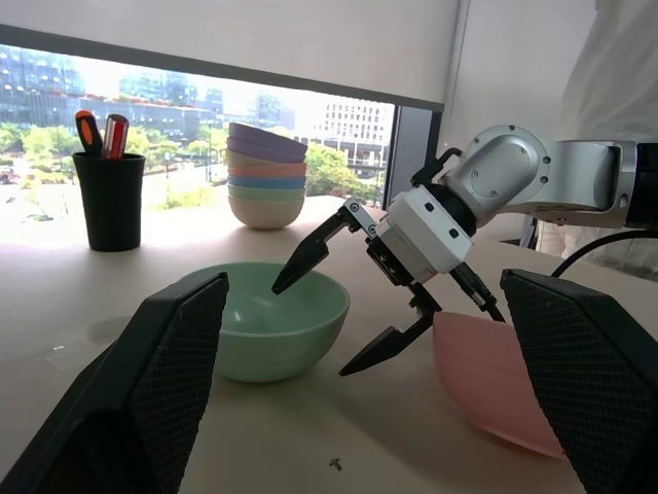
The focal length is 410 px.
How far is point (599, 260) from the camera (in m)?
0.798
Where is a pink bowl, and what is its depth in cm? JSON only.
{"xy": [295, 169], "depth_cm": 65.3}
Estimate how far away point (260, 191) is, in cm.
64.6
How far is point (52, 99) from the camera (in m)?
0.709
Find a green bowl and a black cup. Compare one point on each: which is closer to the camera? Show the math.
Green bowl: at (245, 192), depth ≈ 64.0 cm
Black cup: at (121, 221), depth ≈ 51.9 cm
Comparison: 51.9 < 64.0
Closer: black cup
